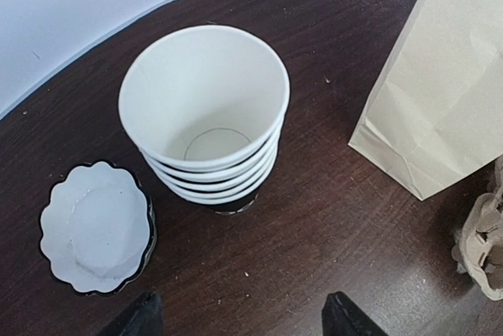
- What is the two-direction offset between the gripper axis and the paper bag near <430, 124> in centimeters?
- 15.2 cm to the right, 3.3 cm up
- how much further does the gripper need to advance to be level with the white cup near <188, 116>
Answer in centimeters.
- approx. 14.0 cm
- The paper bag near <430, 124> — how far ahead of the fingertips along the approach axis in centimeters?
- approx. 12.7 cm
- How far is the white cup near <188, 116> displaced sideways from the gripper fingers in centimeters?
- 4.1 cm to the left
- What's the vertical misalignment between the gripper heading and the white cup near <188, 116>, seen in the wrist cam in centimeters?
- 3.1 cm up
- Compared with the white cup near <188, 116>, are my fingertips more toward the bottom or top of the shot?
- bottom
